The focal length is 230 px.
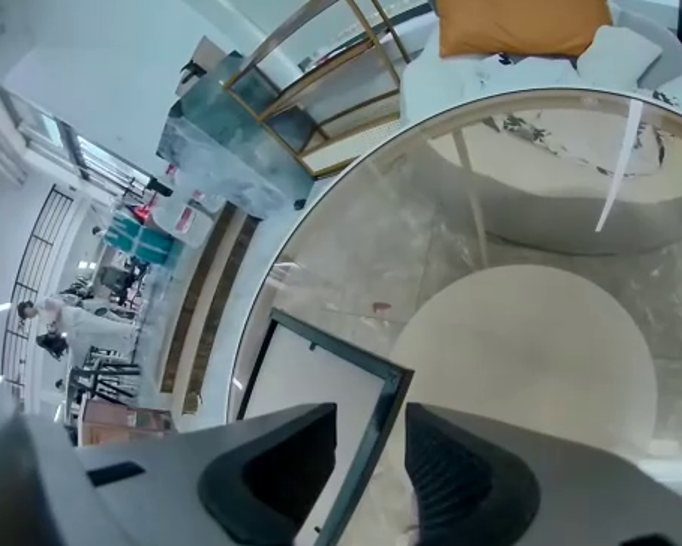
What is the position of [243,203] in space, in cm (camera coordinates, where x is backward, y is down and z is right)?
(-138.3, -44.1, -61.4)

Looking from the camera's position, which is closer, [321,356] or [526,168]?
[321,356]

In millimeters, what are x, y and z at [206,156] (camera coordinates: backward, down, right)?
(-1008, -577, -671)

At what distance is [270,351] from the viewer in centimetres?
19.8

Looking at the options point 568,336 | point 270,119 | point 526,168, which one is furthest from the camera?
point 270,119

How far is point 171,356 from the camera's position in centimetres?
139.8

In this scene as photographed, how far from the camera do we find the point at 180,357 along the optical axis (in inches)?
56.35

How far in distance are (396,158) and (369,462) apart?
0.29 m

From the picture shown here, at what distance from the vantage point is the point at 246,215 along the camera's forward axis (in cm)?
154.3

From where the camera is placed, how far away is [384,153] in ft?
0.81

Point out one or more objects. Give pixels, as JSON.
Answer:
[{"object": "orange cushion", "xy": [516, 2]}]

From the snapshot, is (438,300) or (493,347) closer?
(493,347)

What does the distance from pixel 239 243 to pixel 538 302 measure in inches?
62.80

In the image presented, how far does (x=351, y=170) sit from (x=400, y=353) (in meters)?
0.30

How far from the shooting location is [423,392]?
1.061 feet

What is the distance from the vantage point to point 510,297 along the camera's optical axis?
0.971 ft

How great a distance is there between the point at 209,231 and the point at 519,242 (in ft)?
6.38

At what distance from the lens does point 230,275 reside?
1450 millimetres
